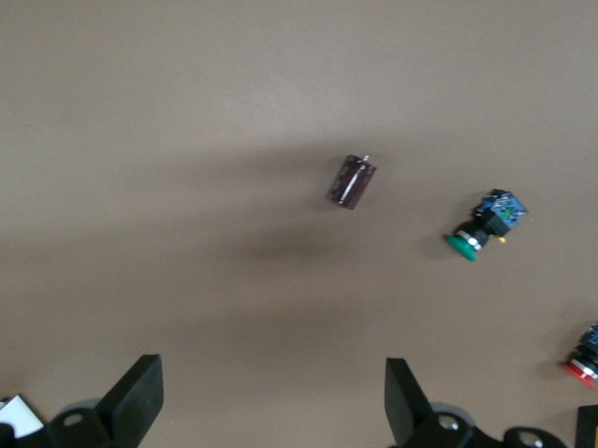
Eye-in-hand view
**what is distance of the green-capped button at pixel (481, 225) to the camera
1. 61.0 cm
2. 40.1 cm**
2

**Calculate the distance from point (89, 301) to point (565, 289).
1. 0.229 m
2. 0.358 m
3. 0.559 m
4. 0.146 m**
3

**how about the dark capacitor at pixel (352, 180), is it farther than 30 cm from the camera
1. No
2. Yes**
2

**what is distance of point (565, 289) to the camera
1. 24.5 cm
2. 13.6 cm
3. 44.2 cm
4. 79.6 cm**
3

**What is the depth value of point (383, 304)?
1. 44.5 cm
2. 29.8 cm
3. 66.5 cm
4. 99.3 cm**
1

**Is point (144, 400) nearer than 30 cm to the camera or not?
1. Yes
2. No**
1

